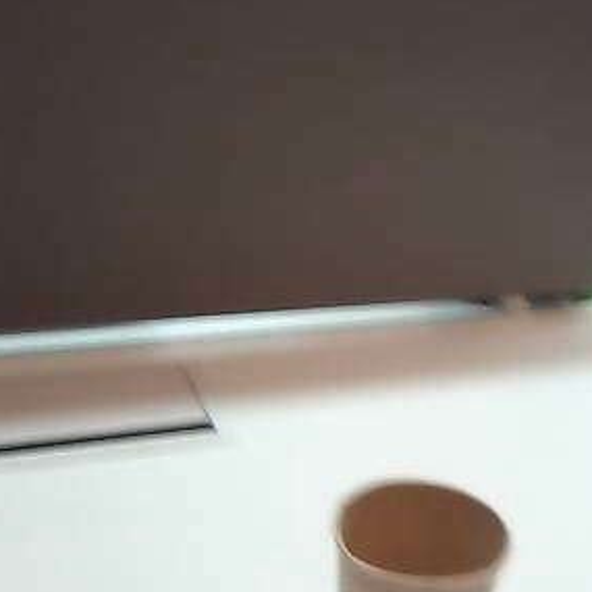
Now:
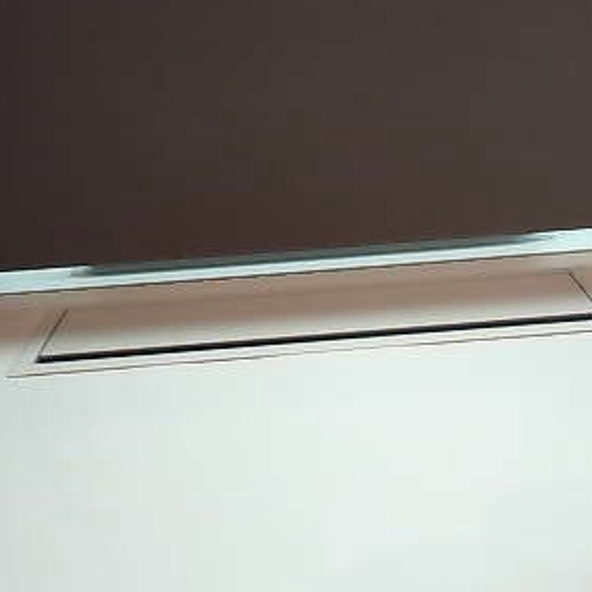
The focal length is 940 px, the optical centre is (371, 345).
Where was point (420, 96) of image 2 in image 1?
[13, 187]
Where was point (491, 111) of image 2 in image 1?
[93, 205]
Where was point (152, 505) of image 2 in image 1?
out of view
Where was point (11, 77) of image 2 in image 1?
out of view
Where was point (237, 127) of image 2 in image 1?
out of view
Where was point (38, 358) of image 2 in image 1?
out of view
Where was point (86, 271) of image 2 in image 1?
out of view
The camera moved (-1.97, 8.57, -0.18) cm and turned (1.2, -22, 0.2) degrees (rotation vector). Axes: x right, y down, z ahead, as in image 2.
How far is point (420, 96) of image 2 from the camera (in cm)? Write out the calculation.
In image 1: (13, 187)
Lens distortion: small
Corrected for the turn = (13, 187) rotated by (-1.2, 22, -0.2) degrees = (390, 218)
Shift in y = 218 - 96 = 122 px
Pixels from centre = 218 - 345 = -127 px
Depth = (focal length · move down - pixels from centre · move ahead) / shift = (940 · 8.57 - (-127) · (-0.18)) / 122 = (8055.8 - 22.86) / 122 = 8032.94 / 122 = 65.8 cm
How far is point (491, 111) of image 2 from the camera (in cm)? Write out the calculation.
In image 1: (93, 205)
Lens distortion: small
Corrected for the turn = (93, 205) rotated by (-1.2, 22, -0.2) degrees = (462, 230)
Shift in y = 230 - 111 = 119 px
Pixels from centre = 230 - 345 = -115 px
Depth = (focal length · move down - pixels from centre · move ahead) / shift = (940 · 8.57 - (-115) · (-0.18)) / 119 = (8055.8 - 20.7) / 119 = 8035.1 / 119 = 67.5 cm
